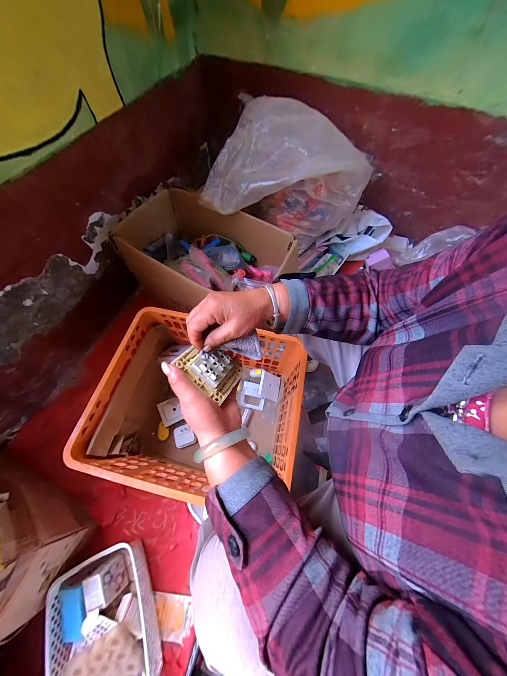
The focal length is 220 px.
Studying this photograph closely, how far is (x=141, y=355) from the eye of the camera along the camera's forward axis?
625 millimetres

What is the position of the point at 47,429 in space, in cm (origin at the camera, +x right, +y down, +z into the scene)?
(-66.7, 29.7, 71.6)

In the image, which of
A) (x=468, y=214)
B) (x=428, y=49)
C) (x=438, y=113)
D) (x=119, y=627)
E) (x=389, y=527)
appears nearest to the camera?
(x=389, y=527)

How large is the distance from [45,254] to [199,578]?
81.6 cm

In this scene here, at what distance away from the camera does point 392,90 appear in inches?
28.11

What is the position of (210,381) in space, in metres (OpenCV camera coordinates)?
(-0.057, 0.059, 0.298)

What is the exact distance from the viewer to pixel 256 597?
0.201 meters

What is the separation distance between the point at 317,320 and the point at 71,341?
100.7cm

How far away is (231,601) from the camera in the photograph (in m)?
0.233

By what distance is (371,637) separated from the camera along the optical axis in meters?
0.159

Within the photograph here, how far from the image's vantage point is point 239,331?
286 mm

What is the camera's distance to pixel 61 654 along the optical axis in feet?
1.572

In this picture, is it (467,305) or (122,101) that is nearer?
(467,305)

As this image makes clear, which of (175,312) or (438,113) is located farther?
(438,113)

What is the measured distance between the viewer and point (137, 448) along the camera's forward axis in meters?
0.675

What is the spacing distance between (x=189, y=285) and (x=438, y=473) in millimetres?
622

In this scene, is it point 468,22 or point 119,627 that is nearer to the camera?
point 119,627

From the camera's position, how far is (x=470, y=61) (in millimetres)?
616

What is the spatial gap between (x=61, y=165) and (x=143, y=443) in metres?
0.800

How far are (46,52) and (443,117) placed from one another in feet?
3.796

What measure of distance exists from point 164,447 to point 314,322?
65.5 cm

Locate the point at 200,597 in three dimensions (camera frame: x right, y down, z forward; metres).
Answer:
(-0.061, 0.298, 0.253)

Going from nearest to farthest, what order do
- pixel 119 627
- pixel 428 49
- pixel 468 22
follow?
1. pixel 119 627
2. pixel 468 22
3. pixel 428 49
